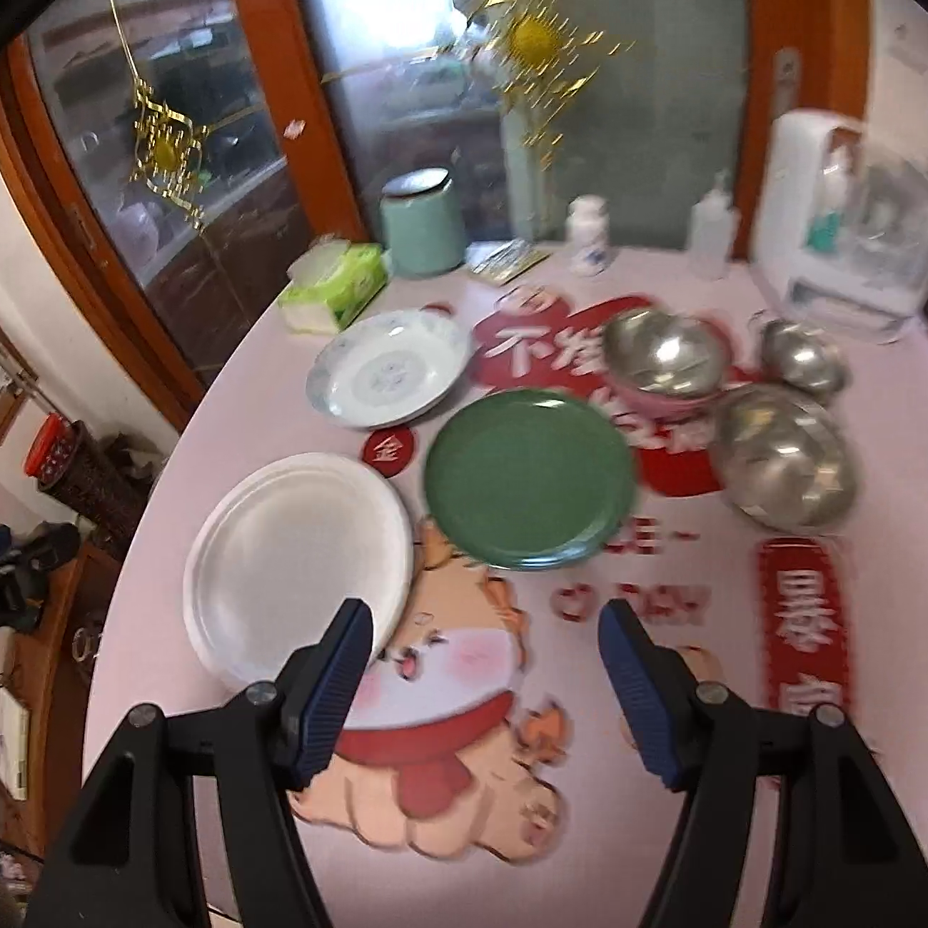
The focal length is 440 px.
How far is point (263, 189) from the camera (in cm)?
57.5
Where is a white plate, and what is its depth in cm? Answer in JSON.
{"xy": [314, 530], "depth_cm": 36.4}
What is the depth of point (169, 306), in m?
0.816
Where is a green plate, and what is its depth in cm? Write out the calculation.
Location: (528, 475)
Edges: (424, 479), (634, 479)
Span in pixels = 634 − 424 = 210 px
Actual span ≈ 17.2 cm
Distance from the camera = focal length × actual span / span in pixels = 440 × 17.2 / 210 = 36.0 cm
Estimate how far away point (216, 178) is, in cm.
53.3
